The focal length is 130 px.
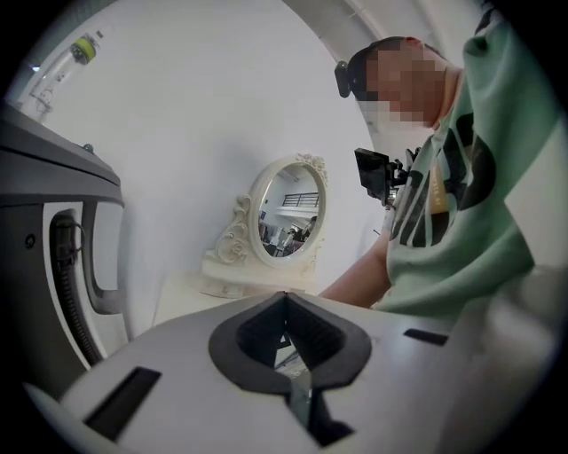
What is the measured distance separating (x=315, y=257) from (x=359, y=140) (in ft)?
4.172

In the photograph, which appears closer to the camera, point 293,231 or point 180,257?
point 180,257

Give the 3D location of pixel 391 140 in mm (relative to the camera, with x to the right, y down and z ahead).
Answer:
(3784, -3034, 3468)

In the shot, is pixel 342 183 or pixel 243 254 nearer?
pixel 243 254

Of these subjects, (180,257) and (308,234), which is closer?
(180,257)

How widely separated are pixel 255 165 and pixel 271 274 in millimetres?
578

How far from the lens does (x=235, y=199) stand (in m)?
0.584

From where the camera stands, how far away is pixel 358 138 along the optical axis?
43.92 inches

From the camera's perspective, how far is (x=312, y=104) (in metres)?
0.733

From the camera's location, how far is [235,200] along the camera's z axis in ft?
1.918

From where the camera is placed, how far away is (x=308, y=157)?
0.725m

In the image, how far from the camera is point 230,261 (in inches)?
22.65

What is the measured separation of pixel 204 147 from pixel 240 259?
0.521 meters

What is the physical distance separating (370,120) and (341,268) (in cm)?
531.6

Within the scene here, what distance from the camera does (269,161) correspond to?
64.0 cm

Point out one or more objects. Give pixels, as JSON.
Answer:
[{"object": "tabletop", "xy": [191, 288]}]

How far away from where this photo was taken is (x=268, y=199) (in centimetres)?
68.6

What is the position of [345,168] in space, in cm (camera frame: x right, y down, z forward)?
(51.4, -48.4, 101.3)
